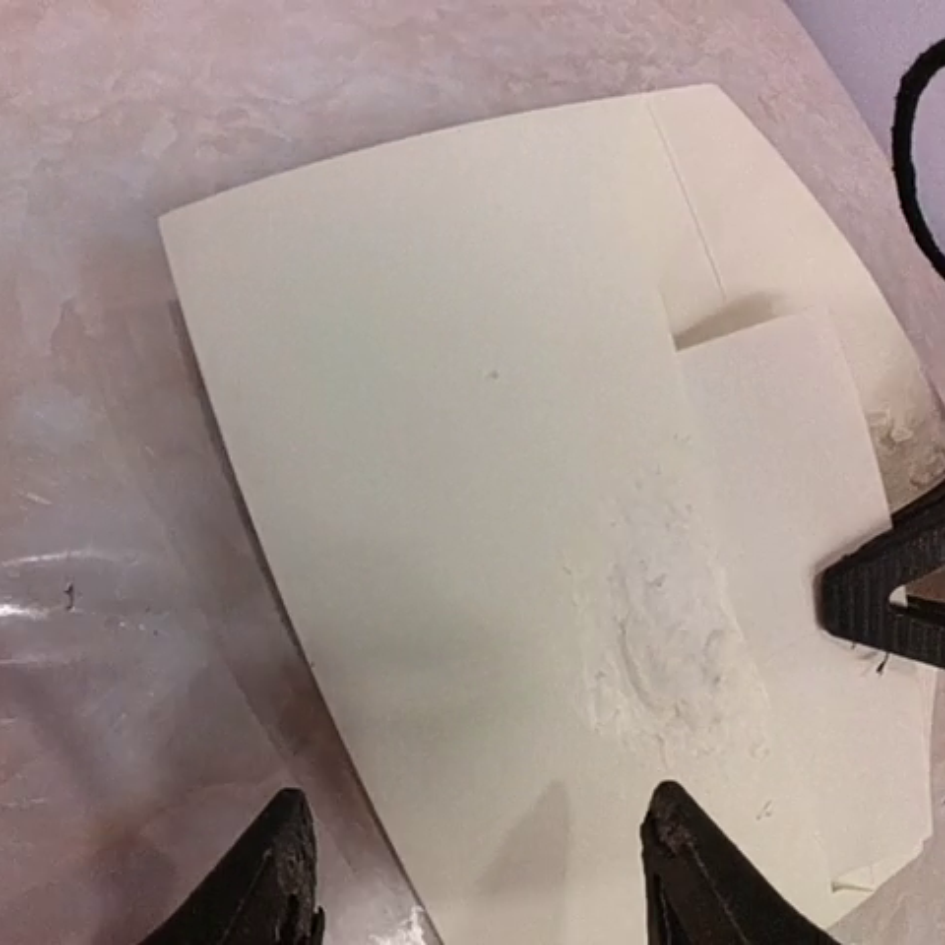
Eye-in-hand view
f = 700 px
the paper at [432, 315] offset above or below gripper aim (wrist camera): Up 5.7cm
the paper at [432, 315] sideways correction: Left 0.8cm
the paper at [432, 315] axial distance ahead of gripper: 6.8cm
